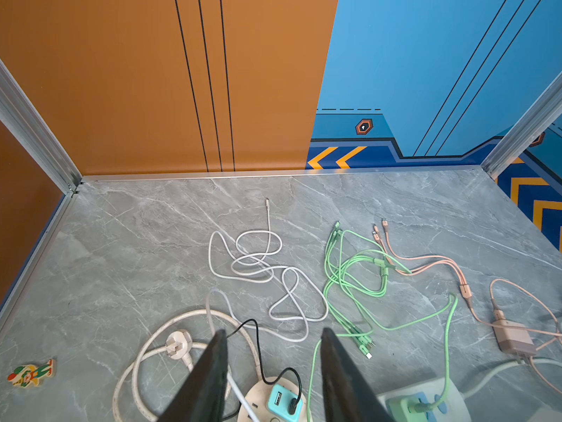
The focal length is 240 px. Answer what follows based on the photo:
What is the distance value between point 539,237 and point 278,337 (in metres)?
0.66

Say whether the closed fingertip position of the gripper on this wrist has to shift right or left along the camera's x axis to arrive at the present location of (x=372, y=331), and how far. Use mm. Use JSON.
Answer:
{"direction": "right", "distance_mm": 160}

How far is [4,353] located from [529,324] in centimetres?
88.8

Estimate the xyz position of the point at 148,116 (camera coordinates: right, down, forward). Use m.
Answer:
(-0.294, -0.197, 0.514)

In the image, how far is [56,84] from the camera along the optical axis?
1.452 ft

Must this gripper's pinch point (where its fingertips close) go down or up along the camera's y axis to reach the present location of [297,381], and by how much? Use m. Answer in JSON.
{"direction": "down", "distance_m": 0.194}

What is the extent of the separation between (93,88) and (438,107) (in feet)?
2.56

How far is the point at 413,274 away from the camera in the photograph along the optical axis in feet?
1.61

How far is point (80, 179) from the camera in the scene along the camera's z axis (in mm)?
599

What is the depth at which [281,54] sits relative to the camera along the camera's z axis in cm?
46.0

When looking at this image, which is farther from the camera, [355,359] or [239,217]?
[239,217]

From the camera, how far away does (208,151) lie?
605 mm

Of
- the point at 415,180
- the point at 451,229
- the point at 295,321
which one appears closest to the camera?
the point at 295,321

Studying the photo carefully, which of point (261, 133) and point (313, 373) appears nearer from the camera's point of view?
point (313, 373)

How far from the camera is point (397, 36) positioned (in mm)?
466

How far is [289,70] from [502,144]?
0.68 metres

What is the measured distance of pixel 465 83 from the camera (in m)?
0.56

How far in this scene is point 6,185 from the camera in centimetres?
43.1

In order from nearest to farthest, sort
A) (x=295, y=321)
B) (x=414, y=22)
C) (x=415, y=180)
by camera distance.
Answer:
1. (x=295, y=321)
2. (x=414, y=22)
3. (x=415, y=180)

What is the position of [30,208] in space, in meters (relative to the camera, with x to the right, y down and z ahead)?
(-0.516, -0.004, 0.472)

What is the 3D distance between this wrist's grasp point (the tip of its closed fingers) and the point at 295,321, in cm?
35.1

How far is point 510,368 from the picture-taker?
0.41 metres

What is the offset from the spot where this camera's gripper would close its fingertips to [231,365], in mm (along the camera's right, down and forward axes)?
(-74, 176, 277)

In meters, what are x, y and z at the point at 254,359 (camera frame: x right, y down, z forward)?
(-0.042, 0.218, 0.375)

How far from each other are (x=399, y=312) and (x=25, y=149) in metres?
0.80

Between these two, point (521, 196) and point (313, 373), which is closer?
point (313, 373)

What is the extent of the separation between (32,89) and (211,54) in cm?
35.5
